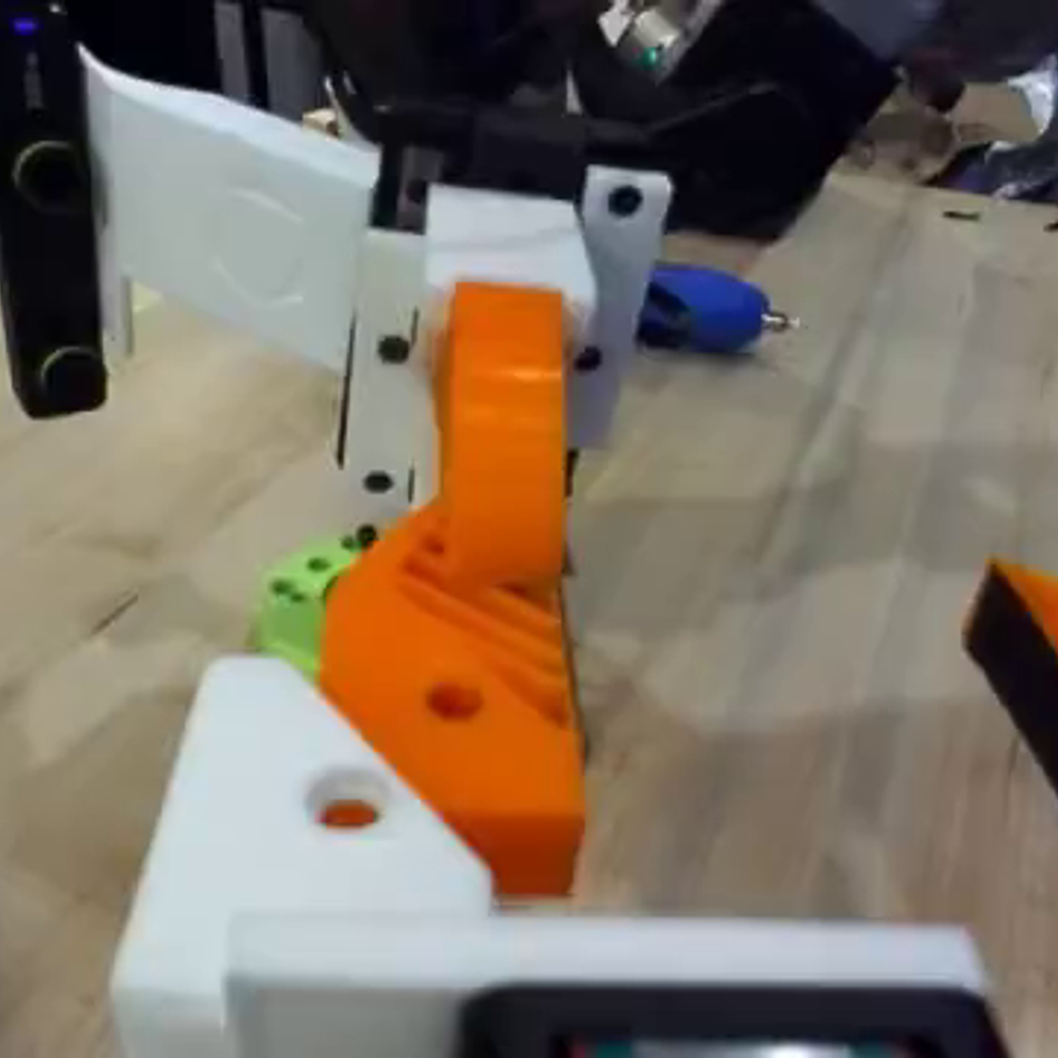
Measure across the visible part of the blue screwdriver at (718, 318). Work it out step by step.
Actual size ≈ 4.5 cm
Endpoints: (714, 354), (725, 275)
Size in pixels = √((725 − 714)² + (354 − 275)²) = 80 px
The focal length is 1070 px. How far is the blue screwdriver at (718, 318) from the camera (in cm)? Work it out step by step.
Depth = focal length × actual size ÷ size in pixels = 1070 × 4.5 ÷ 80 = 60.2 cm
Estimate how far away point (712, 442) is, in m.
0.55
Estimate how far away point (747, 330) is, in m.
0.61
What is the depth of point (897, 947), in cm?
10.8
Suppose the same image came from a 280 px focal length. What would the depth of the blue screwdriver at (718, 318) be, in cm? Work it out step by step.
Depth = focal length × actual size ÷ size in pixels = 280 × 4.5 ÷ 80 = 15.8 cm
